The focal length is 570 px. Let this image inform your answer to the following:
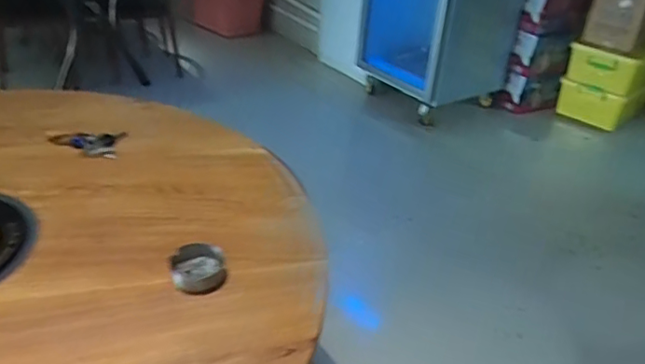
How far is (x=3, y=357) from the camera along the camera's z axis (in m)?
0.667

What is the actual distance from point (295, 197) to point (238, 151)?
158mm

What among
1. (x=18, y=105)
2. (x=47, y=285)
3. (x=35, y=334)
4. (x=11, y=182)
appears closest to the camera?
(x=35, y=334)

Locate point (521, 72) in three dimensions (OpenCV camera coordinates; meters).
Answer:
(0.860, -0.474, 2.461)

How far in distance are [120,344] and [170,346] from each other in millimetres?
61

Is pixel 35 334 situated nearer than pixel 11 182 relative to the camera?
Yes

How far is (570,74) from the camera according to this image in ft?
6.881

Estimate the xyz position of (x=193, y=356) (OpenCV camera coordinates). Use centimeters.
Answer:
(-16.0, 21.5, 70.5)

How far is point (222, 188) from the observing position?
0.989 meters

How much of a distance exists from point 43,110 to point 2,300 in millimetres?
554

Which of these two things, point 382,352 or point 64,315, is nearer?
point 64,315

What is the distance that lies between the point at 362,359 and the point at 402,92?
1.325 m

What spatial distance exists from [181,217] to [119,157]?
289 millimetres

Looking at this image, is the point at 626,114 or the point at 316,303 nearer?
the point at 316,303

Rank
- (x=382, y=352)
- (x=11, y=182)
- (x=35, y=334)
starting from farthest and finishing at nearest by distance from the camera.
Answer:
1. (x=382, y=352)
2. (x=11, y=182)
3. (x=35, y=334)

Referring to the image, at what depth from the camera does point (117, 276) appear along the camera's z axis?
0.806m

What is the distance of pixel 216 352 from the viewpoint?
0.715 m

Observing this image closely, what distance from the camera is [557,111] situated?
2441mm

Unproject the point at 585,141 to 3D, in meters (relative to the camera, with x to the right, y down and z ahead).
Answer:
(1.034, -0.159, 2.235)

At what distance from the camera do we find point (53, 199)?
0.988 metres

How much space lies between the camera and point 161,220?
90.9 cm

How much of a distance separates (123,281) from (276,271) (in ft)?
0.706

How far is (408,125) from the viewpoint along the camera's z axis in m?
2.584
